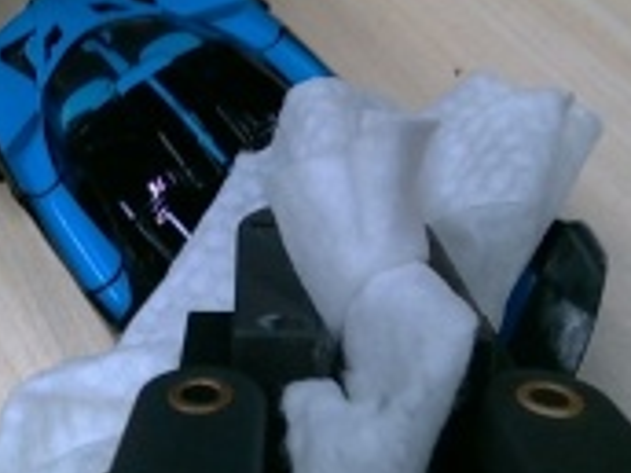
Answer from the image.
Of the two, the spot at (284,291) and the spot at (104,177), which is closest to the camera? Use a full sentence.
The spot at (284,291) and the spot at (104,177) differ in depth, and the closer of them is the spot at (284,291).

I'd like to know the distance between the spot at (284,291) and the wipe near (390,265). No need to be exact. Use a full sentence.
The direct distance between the spot at (284,291) and the wipe near (390,265) works out to 1 centimetre.

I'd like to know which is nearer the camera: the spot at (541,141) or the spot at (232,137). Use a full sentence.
Of the spot at (541,141) and the spot at (232,137), the shallower in depth is the spot at (541,141).

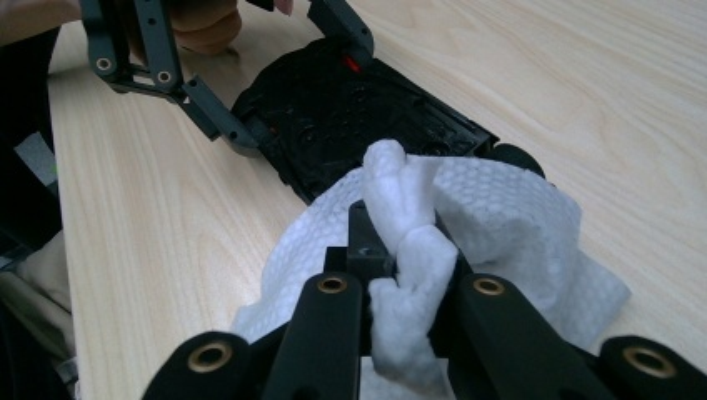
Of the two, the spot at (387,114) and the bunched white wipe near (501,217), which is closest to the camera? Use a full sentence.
The spot at (387,114) and the bunched white wipe near (501,217) differ in depth, and the closer of them is the bunched white wipe near (501,217).

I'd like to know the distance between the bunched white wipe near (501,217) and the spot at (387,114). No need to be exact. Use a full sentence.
The direct distance between the bunched white wipe near (501,217) and the spot at (387,114) works out to 8 centimetres.

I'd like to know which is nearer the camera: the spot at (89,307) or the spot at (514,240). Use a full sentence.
Of the spot at (89,307) and the spot at (514,240), the shallower in depth is the spot at (514,240).

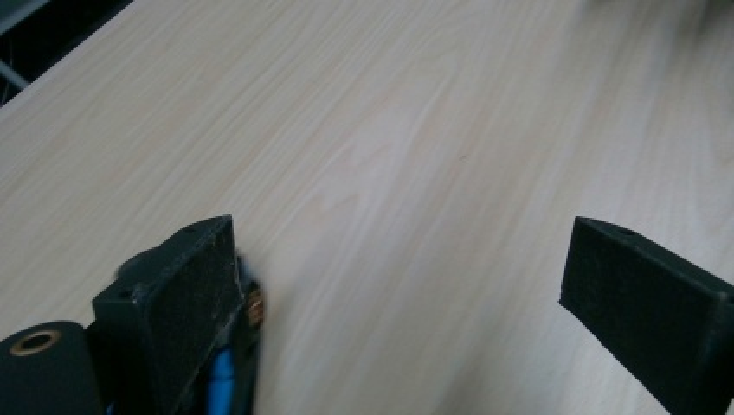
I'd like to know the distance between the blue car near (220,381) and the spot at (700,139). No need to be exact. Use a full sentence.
The direct distance between the blue car near (220,381) and the spot at (700,139) works out to 27 centimetres.

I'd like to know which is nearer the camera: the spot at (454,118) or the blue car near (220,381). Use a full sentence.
Of the spot at (454,118) and the blue car near (220,381), the shallower in depth is the blue car near (220,381).

